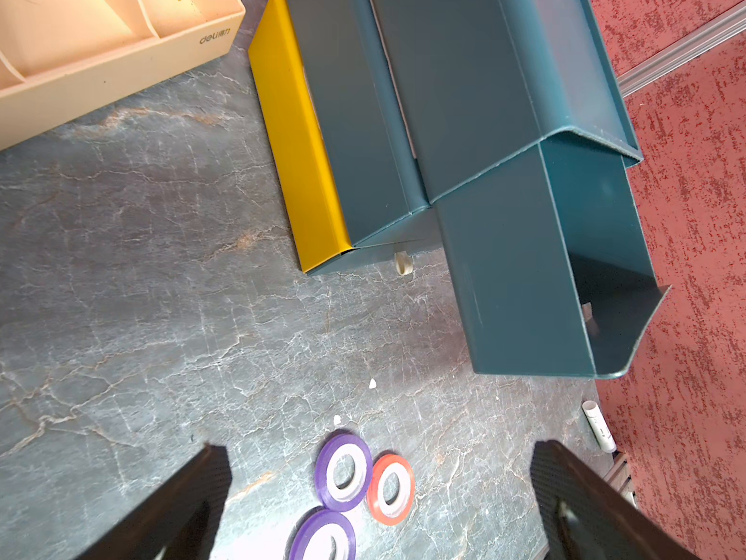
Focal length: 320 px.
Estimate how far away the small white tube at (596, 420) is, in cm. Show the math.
Physical size ≈ 10.4 cm
Opposite edges: (587, 400), (611, 452)
Size in pixels = √((611 - 587)² + (452 - 400)²) = 57 px
Depth = focal length · physical size / size in pixels = 320 · 10.4 / 57 = 58.4 cm
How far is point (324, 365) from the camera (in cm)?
28.3
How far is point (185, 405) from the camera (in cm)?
21.2
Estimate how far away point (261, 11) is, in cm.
32.8
